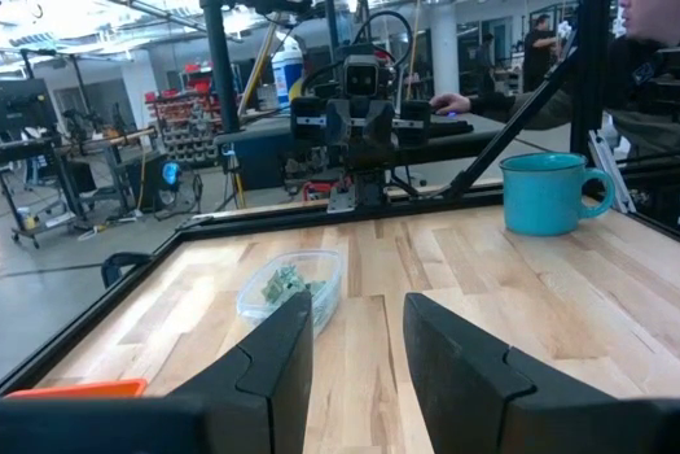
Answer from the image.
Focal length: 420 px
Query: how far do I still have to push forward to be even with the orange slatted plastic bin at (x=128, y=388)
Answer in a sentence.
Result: Depth-wise, along the approach, the orange slatted plastic bin at (x=128, y=388) lies in front of the fingers by 14.1 cm.
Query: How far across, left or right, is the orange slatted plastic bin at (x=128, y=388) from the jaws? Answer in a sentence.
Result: With respect to the gripper tips, the lateral displacement of the orange slatted plastic bin at (x=128, y=388) is 14.5 cm left.
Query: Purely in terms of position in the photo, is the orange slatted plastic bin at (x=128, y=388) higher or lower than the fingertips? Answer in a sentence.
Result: In the photo, the orange slatted plastic bin at (x=128, y=388) appears lower than the fingertips.
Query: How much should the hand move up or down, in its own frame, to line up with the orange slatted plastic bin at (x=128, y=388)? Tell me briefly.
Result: Move the gripper 14.3 cm down.
